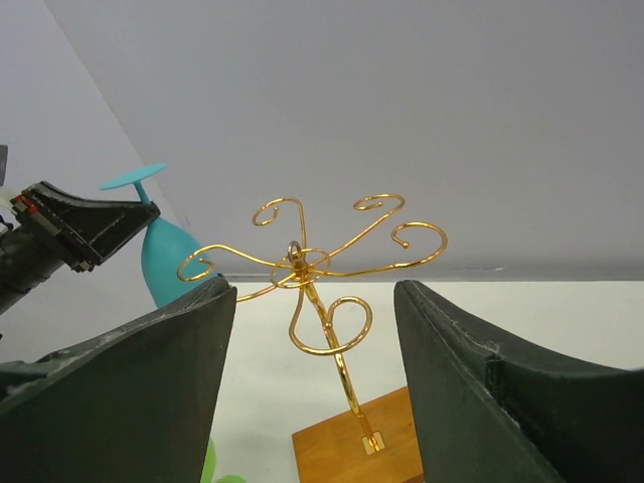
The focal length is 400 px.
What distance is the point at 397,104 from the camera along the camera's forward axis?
61.5cm

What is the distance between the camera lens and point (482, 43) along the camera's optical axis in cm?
52.4

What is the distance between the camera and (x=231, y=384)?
27.66 inches

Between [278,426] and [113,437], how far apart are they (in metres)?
0.592

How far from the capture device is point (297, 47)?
24.27 inches

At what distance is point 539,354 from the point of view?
3.11 inches

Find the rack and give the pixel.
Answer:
(314, 264)

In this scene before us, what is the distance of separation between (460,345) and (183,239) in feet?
1.322

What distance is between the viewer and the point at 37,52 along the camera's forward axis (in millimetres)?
708

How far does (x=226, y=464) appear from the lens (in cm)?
57.4

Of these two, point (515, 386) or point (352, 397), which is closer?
point (515, 386)

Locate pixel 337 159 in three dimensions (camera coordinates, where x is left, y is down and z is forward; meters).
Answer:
(-0.033, -0.144, 0.718)

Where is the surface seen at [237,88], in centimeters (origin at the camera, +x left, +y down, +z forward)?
(14.4, -26.7, 69.7)

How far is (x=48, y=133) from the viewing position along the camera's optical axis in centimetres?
72.4

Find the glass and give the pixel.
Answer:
(166, 257)

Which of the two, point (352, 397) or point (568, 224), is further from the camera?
point (568, 224)

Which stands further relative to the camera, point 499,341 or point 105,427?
point 499,341

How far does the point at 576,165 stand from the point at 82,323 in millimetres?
914

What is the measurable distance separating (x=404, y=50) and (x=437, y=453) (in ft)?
1.881
